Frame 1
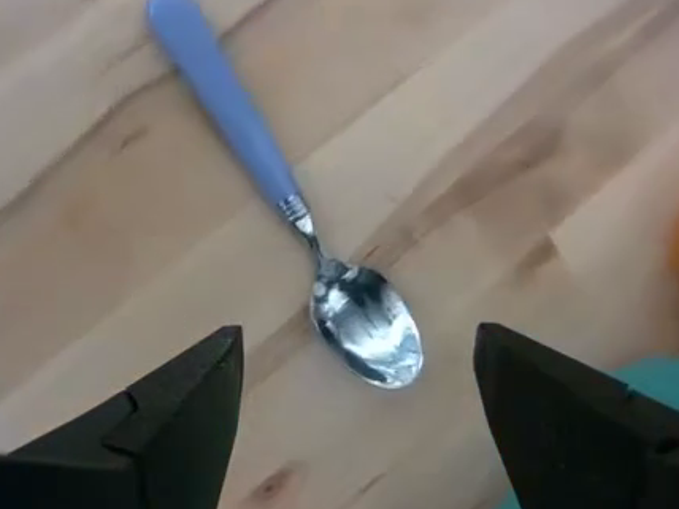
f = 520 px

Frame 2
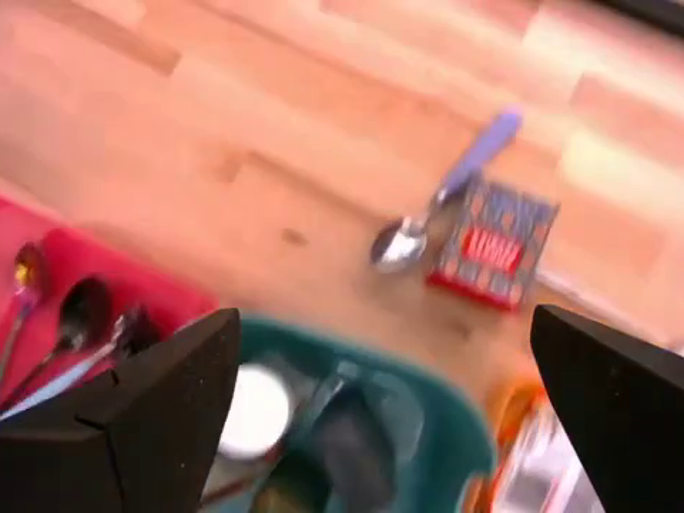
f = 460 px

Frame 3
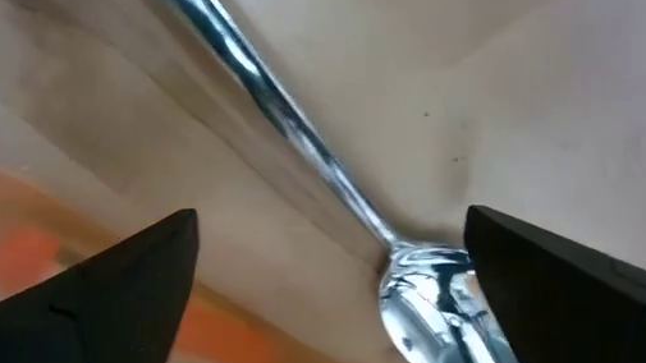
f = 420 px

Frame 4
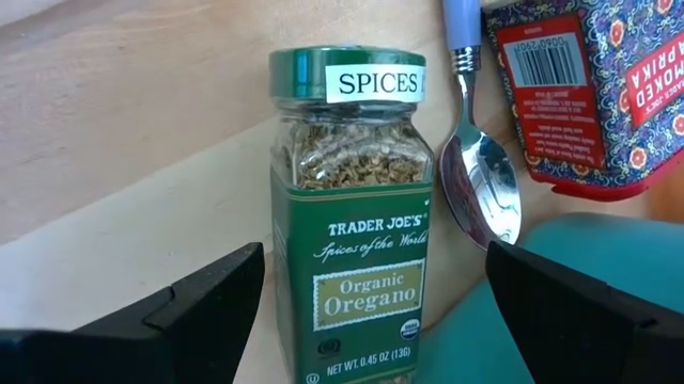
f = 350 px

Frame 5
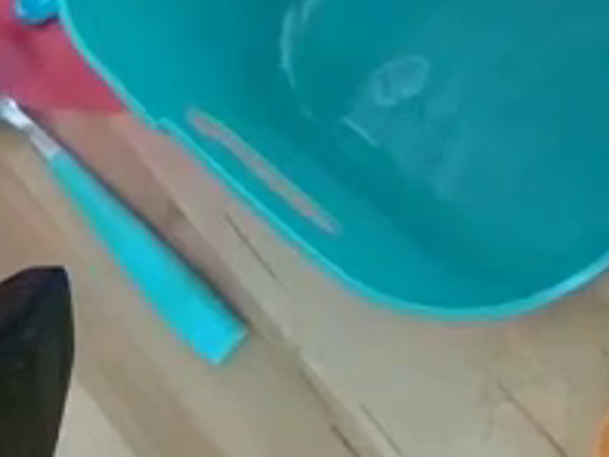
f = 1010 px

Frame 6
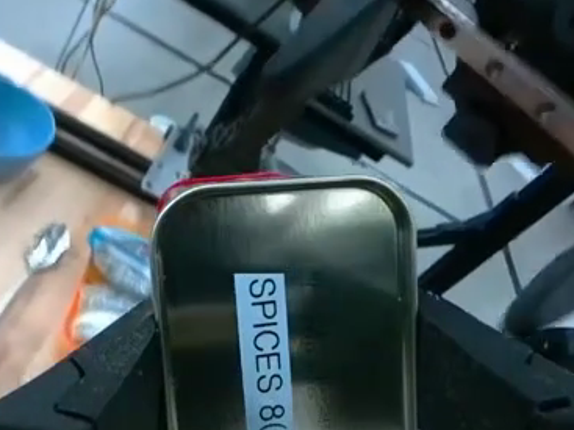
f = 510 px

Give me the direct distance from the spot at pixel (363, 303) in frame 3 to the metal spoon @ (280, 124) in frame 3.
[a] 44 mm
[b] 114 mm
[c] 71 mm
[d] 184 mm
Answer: [c]
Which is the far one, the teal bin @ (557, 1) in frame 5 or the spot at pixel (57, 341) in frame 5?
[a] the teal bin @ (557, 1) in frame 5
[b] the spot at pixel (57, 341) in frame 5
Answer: [a]
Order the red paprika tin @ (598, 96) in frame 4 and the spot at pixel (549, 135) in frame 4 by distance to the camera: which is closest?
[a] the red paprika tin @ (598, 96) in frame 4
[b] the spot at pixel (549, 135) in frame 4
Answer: [a]
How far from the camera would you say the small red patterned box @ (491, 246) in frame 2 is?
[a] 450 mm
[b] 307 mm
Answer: [b]
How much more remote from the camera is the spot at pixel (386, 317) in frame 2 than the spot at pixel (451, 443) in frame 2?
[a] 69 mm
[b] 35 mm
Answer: [a]
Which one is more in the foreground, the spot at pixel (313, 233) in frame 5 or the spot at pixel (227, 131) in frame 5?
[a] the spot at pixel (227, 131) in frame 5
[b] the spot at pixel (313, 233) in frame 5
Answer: [b]
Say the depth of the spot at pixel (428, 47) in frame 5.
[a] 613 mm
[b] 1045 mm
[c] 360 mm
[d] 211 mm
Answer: [c]
